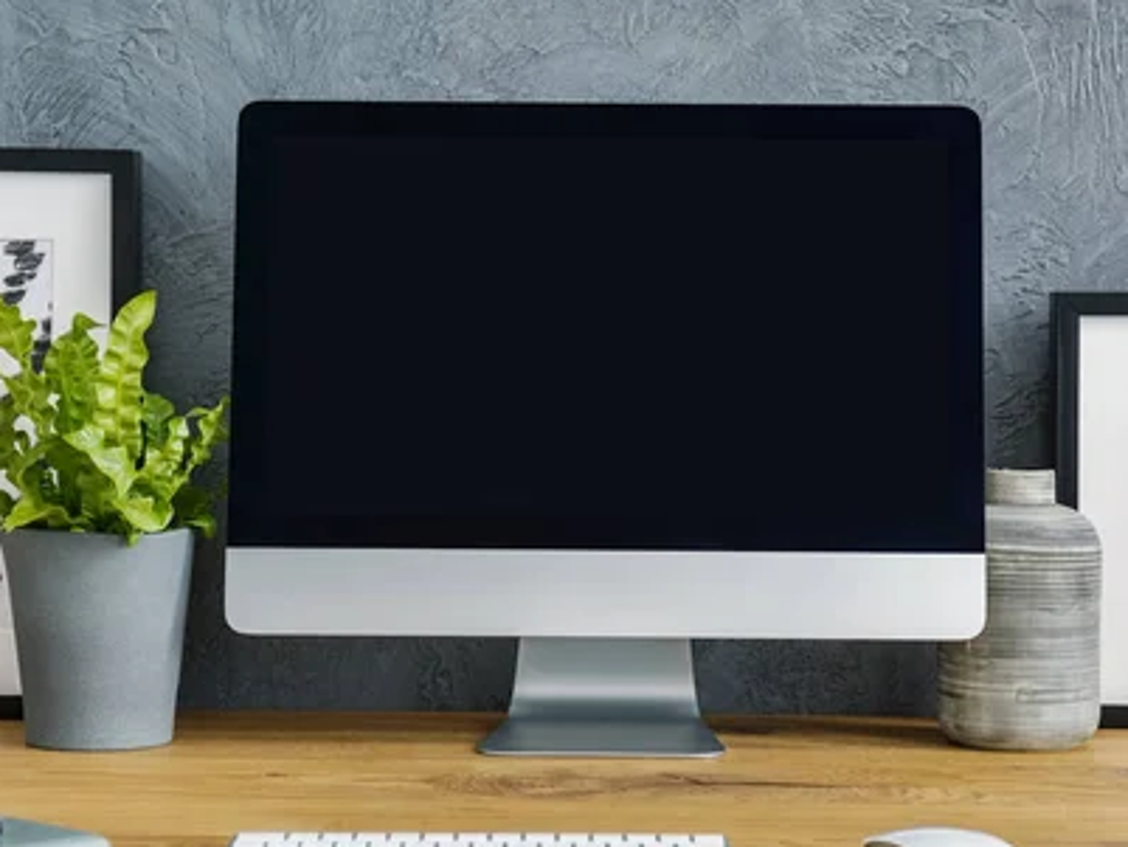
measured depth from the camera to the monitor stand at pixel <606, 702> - 2.14 metres
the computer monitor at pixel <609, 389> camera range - 2.11 metres
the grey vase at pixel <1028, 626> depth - 2.12 metres
